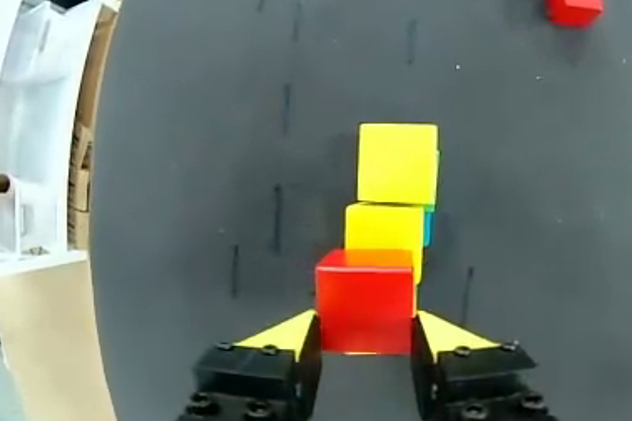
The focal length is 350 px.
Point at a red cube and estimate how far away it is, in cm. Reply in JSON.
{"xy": [366, 288], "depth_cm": 10.5}
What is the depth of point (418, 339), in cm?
9.8
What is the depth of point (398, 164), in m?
0.133
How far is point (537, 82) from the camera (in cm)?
20.7
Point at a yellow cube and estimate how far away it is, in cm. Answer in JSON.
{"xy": [400, 151], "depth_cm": 13.3}
